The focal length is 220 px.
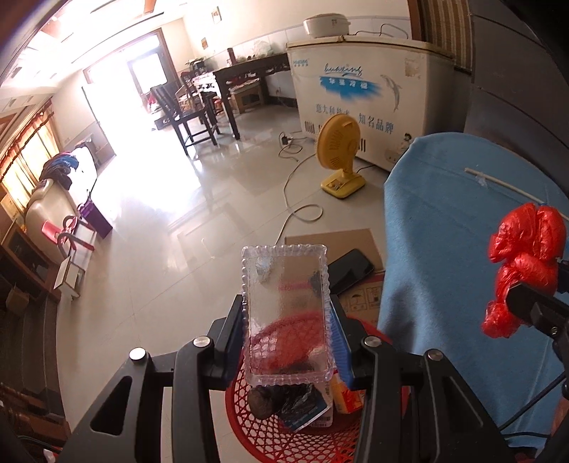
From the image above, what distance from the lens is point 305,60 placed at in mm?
1098

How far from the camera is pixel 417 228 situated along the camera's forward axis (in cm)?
28.3

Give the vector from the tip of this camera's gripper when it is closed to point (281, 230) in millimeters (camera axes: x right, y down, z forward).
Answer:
(-14, -106, 1033)

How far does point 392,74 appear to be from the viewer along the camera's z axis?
29.61 inches

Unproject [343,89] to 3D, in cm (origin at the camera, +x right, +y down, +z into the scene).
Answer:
(37.2, -96.3, 106.9)

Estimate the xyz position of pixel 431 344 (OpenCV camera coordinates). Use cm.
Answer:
(18.3, 12.5, 20.3)

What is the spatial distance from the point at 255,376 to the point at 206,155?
231.0cm

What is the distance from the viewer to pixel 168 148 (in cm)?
249.8

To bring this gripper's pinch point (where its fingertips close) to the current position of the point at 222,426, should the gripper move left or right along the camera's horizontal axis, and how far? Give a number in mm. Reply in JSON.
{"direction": "left", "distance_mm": 233}

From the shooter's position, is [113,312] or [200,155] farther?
[200,155]

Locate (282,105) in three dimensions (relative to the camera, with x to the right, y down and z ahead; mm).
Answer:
(-14, -1972, 2667)

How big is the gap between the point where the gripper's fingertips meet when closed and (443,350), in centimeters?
21.5

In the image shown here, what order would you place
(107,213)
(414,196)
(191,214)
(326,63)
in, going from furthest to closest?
(107,213) > (191,214) > (326,63) > (414,196)

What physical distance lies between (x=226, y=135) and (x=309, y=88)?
51.31 inches

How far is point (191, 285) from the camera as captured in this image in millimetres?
1057

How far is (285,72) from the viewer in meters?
2.153

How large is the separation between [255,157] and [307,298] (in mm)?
1823

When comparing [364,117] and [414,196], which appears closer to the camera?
[414,196]

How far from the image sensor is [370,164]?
137.9 centimetres

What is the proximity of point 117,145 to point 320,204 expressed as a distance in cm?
466.2

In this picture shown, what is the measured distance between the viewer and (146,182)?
6.455ft

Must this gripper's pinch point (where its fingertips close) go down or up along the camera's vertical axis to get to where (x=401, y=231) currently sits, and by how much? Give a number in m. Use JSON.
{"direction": "up", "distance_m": 0.054}

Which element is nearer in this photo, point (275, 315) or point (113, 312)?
point (275, 315)

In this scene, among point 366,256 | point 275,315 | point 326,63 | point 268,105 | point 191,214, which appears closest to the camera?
point 275,315

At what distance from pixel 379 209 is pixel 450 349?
3.433 feet

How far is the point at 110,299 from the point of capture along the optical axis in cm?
108.2

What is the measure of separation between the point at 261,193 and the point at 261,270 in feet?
4.453
